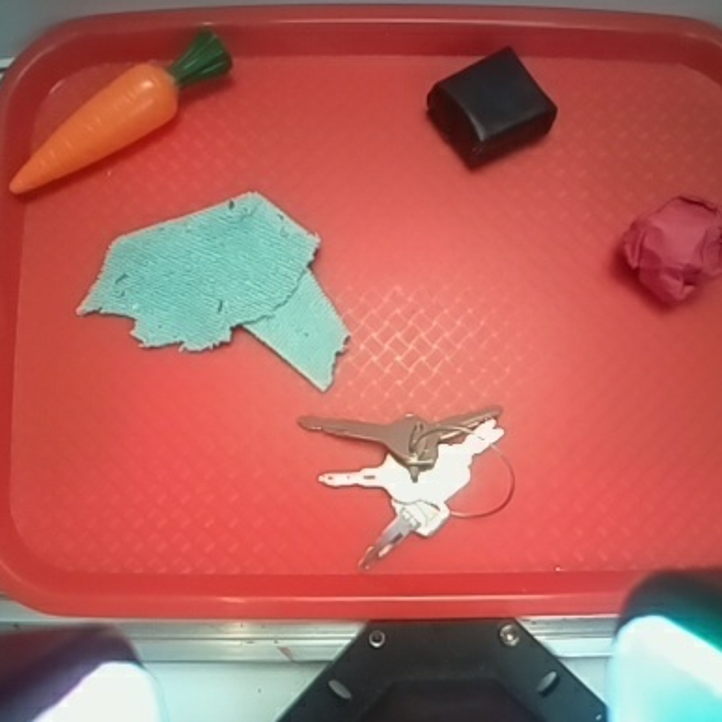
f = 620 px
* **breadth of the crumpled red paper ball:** 49 millimetres
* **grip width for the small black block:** 50 millimetres
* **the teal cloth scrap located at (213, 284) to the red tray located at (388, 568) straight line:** 157 millimetres
